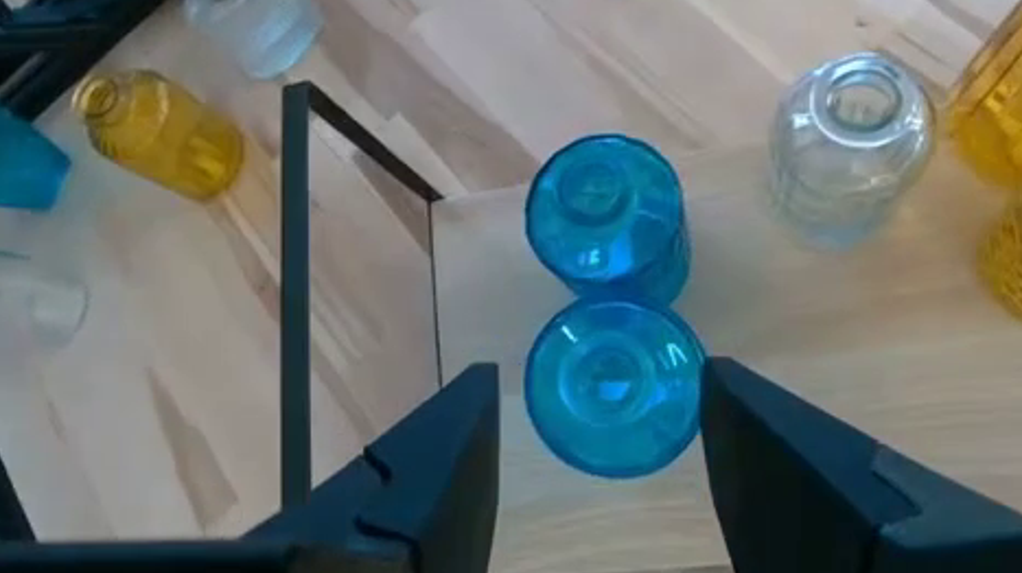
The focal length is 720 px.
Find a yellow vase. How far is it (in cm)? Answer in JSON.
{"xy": [158, 130], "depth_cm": 42.5}
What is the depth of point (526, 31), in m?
0.457
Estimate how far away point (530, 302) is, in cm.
36.6
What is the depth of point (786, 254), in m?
0.340
